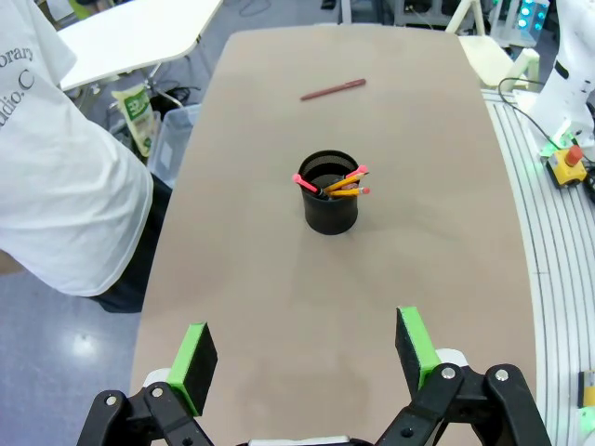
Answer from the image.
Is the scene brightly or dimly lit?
brightly

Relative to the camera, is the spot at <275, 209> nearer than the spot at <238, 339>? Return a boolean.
False

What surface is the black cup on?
a beige tabletop

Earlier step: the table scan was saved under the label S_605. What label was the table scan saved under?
S_605

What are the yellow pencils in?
a black cup

